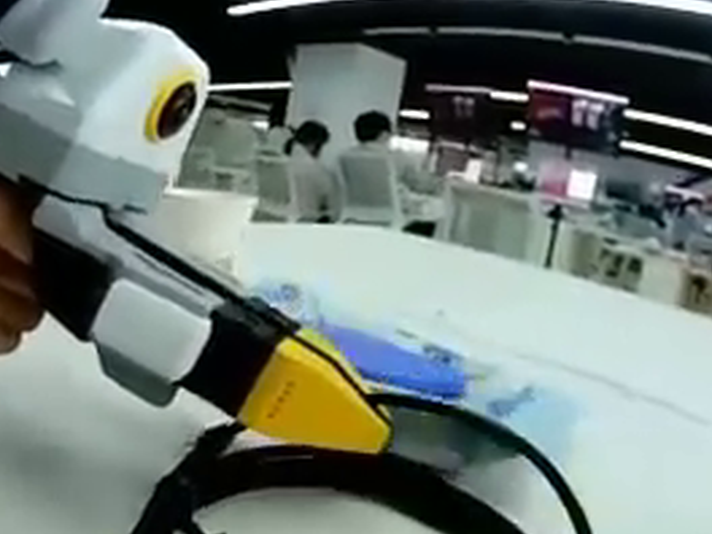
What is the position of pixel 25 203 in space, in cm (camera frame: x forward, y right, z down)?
(16.6, -10.8, -2.5)

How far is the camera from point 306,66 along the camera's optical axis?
4754mm

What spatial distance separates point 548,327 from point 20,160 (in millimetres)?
514

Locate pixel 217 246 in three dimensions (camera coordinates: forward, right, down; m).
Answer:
(0.365, -0.090, -0.014)

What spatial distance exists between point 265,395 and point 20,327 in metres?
0.101

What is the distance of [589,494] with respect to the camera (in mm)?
222

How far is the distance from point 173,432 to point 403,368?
4.76 inches

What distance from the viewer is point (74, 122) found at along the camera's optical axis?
16.1 cm

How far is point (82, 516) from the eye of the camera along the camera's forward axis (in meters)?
0.157

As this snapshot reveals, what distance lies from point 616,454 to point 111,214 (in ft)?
0.875

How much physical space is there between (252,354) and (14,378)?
17.6 centimetres

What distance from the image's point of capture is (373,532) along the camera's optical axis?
179mm

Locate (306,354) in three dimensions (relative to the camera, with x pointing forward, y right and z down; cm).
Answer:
(16.2, -1.4, 2.5)

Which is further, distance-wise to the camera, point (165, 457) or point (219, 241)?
point (219, 241)

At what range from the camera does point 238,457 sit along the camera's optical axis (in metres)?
0.185

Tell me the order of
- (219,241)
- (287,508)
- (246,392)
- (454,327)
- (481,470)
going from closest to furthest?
1. (246,392)
2. (287,508)
3. (481,470)
4. (219,241)
5. (454,327)

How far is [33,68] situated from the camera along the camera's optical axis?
0.532 feet

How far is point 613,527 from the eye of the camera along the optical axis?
0.198 m

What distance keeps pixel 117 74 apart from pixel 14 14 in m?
0.046

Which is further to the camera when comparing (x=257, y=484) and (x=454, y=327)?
(x=454, y=327)

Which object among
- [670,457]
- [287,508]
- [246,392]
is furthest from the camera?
[670,457]

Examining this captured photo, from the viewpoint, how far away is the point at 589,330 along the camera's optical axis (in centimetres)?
58.3

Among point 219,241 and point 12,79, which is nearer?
point 12,79
